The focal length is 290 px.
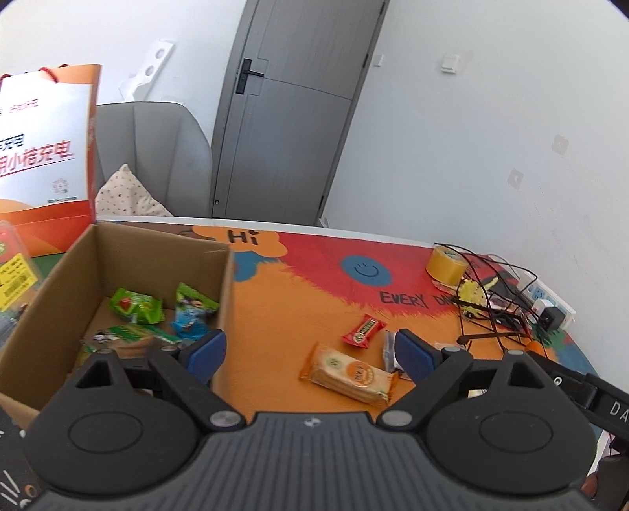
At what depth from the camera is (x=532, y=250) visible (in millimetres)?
680

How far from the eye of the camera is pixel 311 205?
2130mm

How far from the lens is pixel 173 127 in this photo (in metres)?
0.760

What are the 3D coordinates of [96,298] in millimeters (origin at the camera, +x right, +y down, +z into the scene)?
(-232, 37, 253)

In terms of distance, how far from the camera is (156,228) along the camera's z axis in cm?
43.6

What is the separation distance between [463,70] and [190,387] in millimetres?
1334

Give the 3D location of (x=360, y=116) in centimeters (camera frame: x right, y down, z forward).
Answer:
(31.6, -94.7, 169.7)

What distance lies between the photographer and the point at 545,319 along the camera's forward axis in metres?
0.464

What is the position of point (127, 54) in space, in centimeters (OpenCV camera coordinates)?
(-107.5, -122.7, 112.2)

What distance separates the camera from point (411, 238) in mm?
1239

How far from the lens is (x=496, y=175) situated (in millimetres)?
804

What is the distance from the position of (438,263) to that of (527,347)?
0.798 feet

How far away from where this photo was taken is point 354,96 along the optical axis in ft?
5.629

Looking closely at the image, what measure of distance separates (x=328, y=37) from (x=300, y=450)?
6.583 feet

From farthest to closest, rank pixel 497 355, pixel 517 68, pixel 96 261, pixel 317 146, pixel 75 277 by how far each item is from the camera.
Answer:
pixel 317 146 > pixel 517 68 > pixel 497 355 > pixel 96 261 > pixel 75 277

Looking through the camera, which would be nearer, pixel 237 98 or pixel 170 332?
pixel 170 332

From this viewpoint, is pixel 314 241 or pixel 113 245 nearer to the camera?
pixel 113 245

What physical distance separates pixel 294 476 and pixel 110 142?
899mm

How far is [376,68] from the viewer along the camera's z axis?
4.947ft

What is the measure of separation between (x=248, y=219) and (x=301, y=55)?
3.905 feet

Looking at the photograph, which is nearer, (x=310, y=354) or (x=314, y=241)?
(x=310, y=354)

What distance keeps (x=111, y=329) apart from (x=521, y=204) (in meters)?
0.997

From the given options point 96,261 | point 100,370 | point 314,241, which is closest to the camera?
point 100,370
